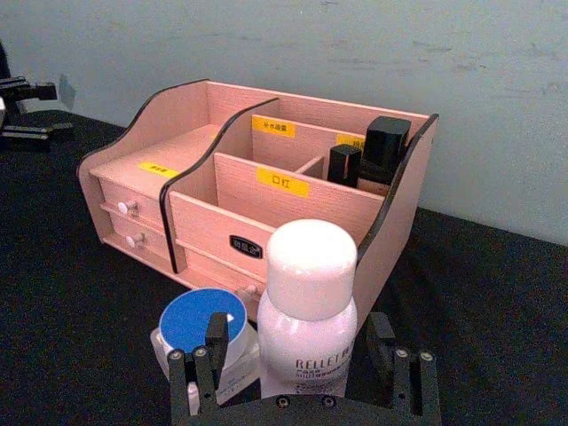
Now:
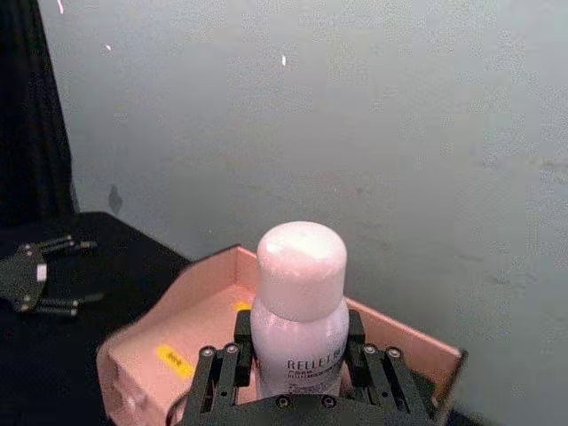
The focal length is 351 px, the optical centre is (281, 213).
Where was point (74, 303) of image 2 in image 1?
[43, 130]
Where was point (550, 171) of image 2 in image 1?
out of view
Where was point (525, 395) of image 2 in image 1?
[484, 180]
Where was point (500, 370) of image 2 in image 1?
[464, 163]
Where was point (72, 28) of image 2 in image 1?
out of view
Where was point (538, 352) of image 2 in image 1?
[496, 135]
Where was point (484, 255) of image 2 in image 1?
[448, 46]
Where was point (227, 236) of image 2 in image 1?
hidden
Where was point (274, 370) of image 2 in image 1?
moved
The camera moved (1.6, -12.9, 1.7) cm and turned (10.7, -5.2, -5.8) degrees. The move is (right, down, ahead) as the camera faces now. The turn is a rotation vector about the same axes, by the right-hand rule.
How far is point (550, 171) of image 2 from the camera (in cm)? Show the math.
Same point in image 1: out of view, so can't triangulate
Estimated depth ≈ 30.1 cm
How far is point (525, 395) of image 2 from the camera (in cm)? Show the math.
Same point in image 1: (484, 180)
Lens distortion: small
With the camera's turn undone = (484, 180) rotated by (-10.7, 5.2, 5.8) degrees = (529, 269)
Parallax in y = 269 - 395 = -126 px
Pixels from centre = 269 - 213 = 56 px
Depth = (focal length · move down - pixels from centre · move ahead) / parallax = (351 · (-12.9) - 56 · 1.7) / (-126) = (-4527.9 - 95.2) / (-126) = -4623.1 / (-126) = 36.7 cm
